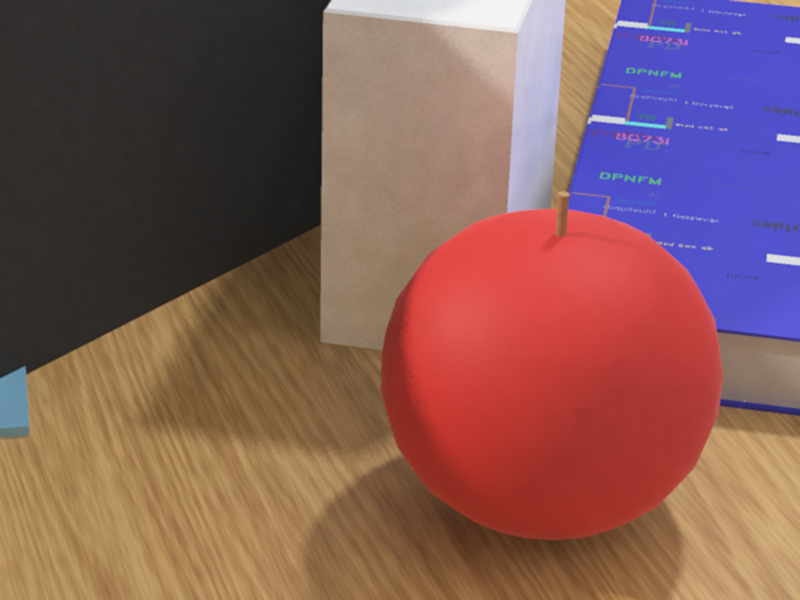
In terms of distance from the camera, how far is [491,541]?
493 mm

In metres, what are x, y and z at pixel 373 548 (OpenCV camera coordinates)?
(-0.006, 0.058, 0.489)

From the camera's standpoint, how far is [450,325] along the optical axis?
46.0 centimetres

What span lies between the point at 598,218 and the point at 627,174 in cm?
13.1

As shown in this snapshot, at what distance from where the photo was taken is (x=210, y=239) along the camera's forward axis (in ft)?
1.94

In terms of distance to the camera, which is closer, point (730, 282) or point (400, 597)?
point (400, 597)

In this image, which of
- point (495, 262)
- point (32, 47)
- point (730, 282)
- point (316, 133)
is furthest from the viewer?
point (316, 133)

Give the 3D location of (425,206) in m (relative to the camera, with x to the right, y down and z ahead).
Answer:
(0.007, -0.024, 0.540)

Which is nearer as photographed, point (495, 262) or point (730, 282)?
point (495, 262)

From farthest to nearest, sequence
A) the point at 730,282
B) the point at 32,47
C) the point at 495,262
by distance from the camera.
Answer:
the point at 730,282 > the point at 32,47 > the point at 495,262

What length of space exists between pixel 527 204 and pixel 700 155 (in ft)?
0.24

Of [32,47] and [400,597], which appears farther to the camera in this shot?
[32,47]

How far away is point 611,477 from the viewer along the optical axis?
1.503 ft

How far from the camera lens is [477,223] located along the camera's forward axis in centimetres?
48.8

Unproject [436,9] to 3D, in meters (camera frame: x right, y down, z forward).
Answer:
(0.009, -0.072, 0.521)

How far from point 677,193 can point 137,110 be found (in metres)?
0.16

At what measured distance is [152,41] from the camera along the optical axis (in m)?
0.54

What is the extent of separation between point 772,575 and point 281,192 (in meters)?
0.20

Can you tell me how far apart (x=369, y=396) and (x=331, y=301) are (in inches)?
1.20

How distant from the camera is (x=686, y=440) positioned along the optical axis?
1.529 feet

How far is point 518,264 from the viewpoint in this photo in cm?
46.2

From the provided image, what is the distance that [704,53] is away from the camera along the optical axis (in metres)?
0.69

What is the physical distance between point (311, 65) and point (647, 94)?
121 mm
